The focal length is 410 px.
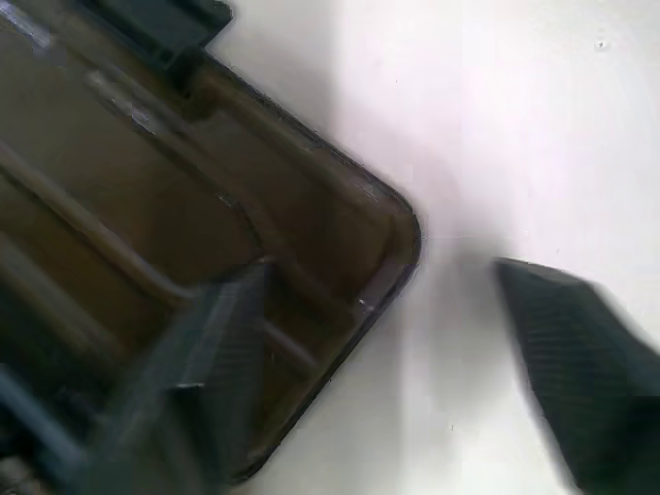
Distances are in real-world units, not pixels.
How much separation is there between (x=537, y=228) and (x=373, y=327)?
2.00 inches

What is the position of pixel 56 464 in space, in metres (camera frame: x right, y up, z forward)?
(-0.057, -0.045, 0.084)

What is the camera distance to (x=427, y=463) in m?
0.100

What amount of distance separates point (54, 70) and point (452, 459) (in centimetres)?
14.7

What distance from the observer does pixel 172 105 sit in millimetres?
109

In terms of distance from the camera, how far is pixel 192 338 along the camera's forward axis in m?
0.066

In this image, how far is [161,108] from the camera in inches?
4.29

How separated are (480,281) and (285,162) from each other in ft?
0.193

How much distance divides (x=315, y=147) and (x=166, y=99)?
42 mm

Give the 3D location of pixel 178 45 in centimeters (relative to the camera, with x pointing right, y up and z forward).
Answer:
(-3.9, 5.4, 10.8)

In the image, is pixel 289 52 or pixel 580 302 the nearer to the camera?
pixel 580 302

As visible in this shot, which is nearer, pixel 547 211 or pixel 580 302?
pixel 580 302

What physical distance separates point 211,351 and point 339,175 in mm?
58

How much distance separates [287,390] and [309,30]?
0.100 meters

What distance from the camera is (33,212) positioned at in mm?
103

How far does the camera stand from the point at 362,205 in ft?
0.340

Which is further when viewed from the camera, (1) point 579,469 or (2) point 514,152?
(2) point 514,152

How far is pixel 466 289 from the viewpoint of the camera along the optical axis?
0.104m

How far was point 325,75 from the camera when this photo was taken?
0.115m

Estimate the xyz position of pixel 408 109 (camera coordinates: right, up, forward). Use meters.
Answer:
(0.023, 0.038, 0.113)

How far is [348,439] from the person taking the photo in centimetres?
9.9
